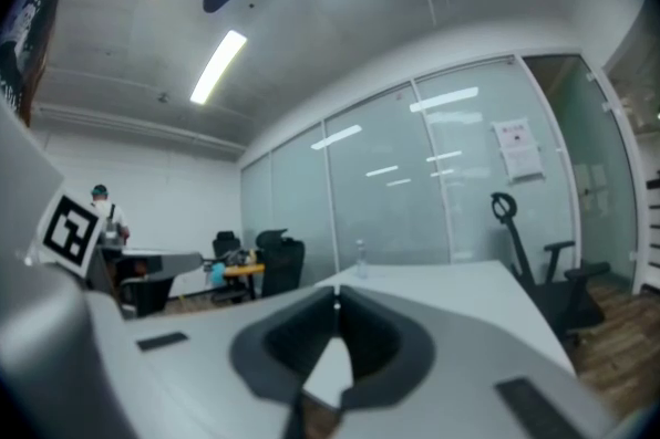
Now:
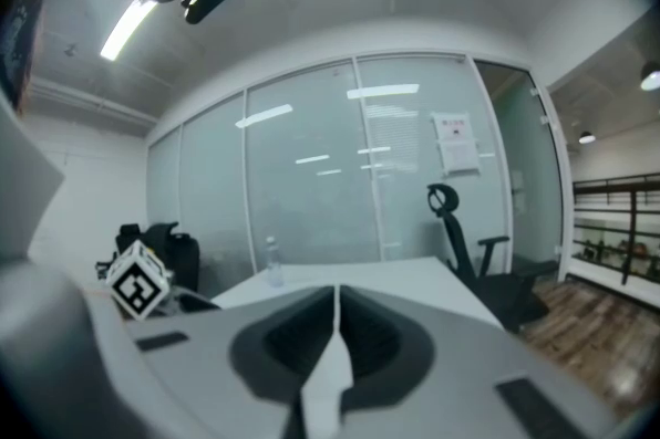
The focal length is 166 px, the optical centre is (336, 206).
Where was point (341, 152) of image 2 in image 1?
[410, 162]
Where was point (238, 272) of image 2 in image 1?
[318, 272]
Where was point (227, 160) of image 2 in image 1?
[314, 179]
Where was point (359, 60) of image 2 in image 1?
[417, 81]
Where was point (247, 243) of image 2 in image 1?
[331, 247]
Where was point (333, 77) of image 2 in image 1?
[397, 101]
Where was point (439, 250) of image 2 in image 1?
[504, 255]
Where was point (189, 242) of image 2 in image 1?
[294, 244]
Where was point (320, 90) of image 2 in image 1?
[387, 112]
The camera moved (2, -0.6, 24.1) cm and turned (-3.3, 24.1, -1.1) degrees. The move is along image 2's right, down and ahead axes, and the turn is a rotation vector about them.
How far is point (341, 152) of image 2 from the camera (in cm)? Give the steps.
In image 1: (410, 162)
Lens distortion: small
With the camera's turn undone = (410, 162) rotated by (3.3, -24.1, 1.1) degrees = (337, 157)
Shift in y = 157 − 152 = 5 px, too small to triangulate
Estimated depth ≈ 121.3 cm
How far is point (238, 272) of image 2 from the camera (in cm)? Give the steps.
In image 1: (318, 272)
Lens distortion: too large to triangulate
Estimated depth ≈ 139.5 cm
